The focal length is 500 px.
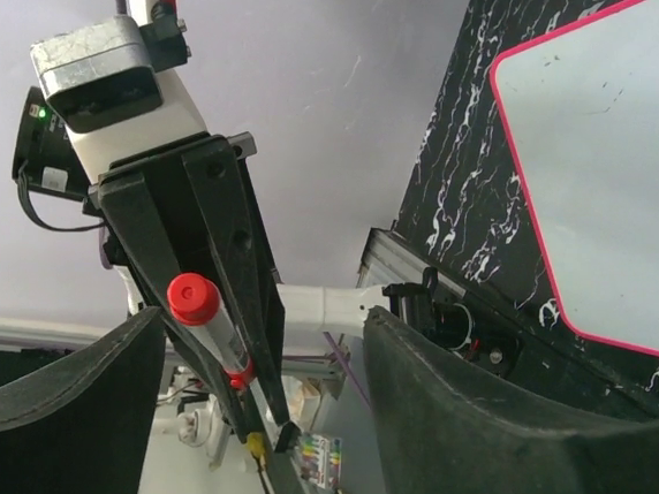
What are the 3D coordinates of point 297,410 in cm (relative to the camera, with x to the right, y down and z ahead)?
(-7.3, 36.3, 110.4)

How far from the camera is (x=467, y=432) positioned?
75mm

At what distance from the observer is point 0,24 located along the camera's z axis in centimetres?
66.4

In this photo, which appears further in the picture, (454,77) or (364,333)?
(454,77)

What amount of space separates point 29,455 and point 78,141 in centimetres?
18.2

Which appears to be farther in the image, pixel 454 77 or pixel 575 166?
pixel 454 77

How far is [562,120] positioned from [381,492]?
2.170 ft

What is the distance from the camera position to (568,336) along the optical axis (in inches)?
23.24

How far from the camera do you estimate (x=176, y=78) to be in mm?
216

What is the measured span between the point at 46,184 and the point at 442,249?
64.1 centimetres

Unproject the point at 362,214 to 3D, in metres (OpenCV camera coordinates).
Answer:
(0.060, -0.062, 0.983)

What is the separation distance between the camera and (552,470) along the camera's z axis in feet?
0.177

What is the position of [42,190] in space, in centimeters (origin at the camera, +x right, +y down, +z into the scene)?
(-16.9, -3.3, 27.6)

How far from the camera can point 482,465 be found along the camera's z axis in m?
0.070

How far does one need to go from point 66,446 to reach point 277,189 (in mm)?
843

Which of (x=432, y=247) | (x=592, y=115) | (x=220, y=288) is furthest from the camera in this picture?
(x=432, y=247)

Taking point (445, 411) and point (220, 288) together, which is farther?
point (220, 288)

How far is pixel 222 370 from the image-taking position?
211mm

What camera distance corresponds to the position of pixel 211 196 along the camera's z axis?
0.705 feet

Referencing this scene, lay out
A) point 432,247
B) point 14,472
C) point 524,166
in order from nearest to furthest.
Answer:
1. point 14,472
2. point 524,166
3. point 432,247

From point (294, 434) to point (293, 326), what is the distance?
2.028 ft

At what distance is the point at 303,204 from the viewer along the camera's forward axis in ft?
3.056

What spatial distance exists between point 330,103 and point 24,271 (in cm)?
60.0
